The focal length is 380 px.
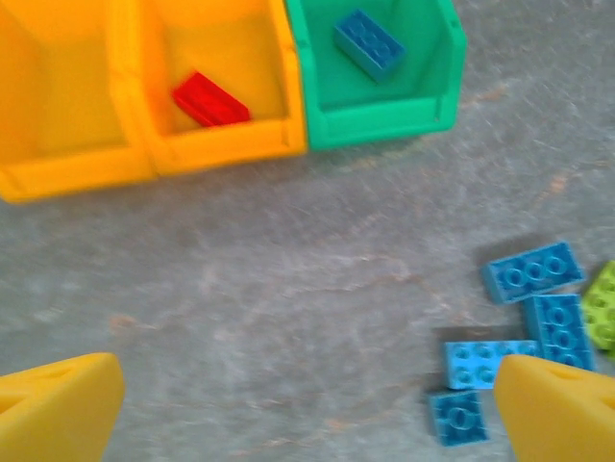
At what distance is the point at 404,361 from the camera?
28.4cm

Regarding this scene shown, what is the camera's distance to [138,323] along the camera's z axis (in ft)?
0.964

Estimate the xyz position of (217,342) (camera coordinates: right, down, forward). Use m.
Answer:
(-0.065, 0.084, 0.289)

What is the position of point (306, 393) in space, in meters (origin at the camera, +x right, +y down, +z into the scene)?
(0.002, 0.119, 0.279)

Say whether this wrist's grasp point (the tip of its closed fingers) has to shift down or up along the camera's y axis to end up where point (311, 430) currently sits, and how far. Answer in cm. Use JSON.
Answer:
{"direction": "down", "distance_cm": 10.9}

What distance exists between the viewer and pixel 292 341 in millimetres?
289

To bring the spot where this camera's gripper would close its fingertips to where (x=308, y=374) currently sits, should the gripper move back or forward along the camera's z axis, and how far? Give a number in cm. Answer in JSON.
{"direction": "forward", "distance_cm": 18.8}

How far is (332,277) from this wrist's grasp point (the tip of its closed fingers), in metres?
0.210

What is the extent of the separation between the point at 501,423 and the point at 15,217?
0.420m

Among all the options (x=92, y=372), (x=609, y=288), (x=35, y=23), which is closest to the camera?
(x=92, y=372)

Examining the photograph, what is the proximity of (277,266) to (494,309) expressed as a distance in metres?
0.174

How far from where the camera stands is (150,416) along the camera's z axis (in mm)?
275

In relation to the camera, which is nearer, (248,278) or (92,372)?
(92,372)

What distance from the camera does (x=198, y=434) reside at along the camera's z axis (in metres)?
0.272

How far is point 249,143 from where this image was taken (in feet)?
0.960

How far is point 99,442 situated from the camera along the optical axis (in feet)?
0.280

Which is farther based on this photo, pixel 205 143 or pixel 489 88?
pixel 489 88

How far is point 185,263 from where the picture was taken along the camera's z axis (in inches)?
12.08

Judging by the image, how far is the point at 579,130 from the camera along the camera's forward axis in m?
0.336

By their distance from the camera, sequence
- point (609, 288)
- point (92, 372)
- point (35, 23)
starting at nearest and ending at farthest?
point (92, 372)
point (609, 288)
point (35, 23)

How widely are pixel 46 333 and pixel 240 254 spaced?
16.2cm

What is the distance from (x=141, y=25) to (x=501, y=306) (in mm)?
353

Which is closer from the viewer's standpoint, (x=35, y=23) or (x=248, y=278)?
(x=248, y=278)

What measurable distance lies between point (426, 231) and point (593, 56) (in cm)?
24.7

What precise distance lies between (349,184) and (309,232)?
5.5 centimetres

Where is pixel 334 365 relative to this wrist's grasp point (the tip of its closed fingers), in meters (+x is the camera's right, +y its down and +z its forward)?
(0.023, 0.065, 0.190)

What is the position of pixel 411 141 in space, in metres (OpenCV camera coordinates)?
(0.097, -0.081, 0.335)
